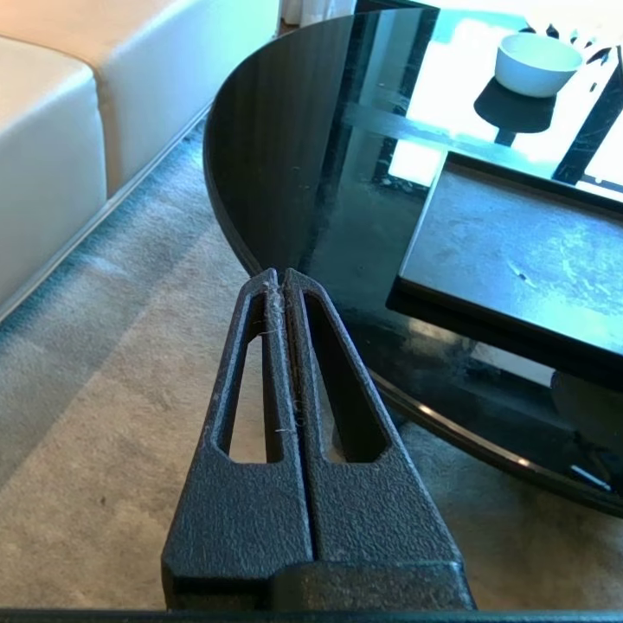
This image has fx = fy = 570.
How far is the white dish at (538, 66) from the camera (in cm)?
77.0
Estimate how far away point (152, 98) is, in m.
1.051
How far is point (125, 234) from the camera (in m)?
1.225
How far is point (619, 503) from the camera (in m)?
0.392
